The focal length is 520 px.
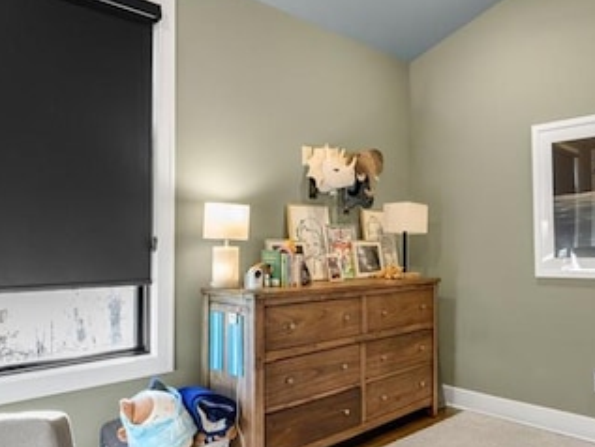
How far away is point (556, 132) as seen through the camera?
296cm

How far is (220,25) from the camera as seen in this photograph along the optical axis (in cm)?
295

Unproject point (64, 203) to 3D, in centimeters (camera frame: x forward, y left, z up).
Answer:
(237, 97, 7)

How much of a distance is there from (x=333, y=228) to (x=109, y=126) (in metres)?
1.44

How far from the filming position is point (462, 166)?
3.49 metres

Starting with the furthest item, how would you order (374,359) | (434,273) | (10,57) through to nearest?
1. (434,273)
2. (374,359)
3. (10,57)

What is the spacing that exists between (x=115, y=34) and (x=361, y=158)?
157 cm

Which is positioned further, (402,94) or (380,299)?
(402,94)

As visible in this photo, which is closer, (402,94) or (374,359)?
(374,359)

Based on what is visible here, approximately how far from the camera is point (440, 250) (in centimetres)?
361

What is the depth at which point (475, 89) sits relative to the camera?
342 centimetres

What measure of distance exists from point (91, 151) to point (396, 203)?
1887mm

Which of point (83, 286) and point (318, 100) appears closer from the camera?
point (83, 286)

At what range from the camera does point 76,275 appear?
7.86 feet

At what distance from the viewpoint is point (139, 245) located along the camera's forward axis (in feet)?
8.49

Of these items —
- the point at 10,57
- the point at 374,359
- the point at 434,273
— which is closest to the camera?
the point at 10,57

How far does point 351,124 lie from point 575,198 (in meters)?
1.51

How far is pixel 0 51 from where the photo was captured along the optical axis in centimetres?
226

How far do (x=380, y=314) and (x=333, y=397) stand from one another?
559 millimetres

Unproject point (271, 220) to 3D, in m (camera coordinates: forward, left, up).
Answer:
(3.11, 0.13, 0.01)

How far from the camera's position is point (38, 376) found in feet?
7.52

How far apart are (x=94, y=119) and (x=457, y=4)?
2310mm

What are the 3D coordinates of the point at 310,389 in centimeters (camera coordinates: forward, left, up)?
(261, -8, -86)
